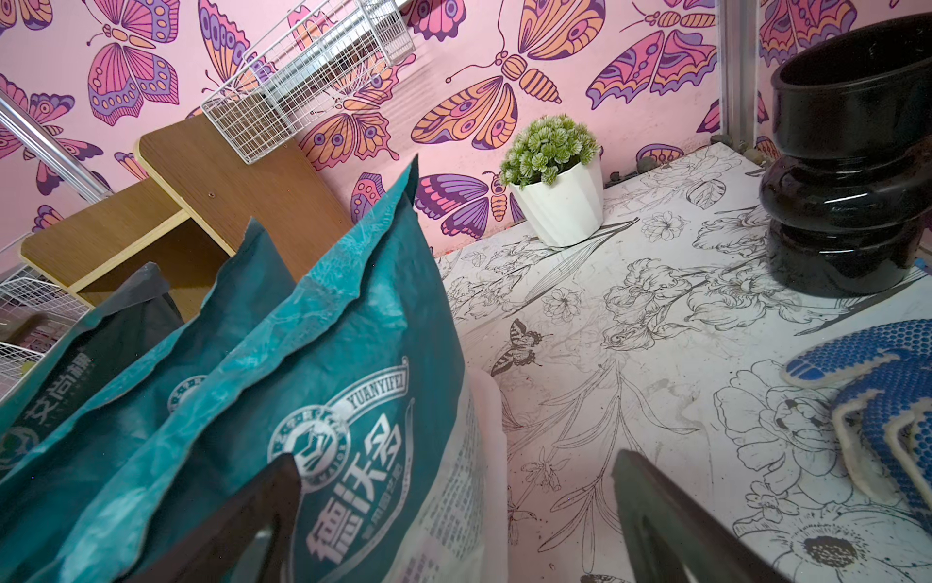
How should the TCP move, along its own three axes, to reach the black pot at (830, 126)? 25.9 centimeters to the right, 7.9 centimeters up, 19.0 centimeters forward
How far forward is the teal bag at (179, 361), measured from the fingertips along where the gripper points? 6.4 centimeters
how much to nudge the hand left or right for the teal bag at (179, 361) 13.7 centimeters to the left
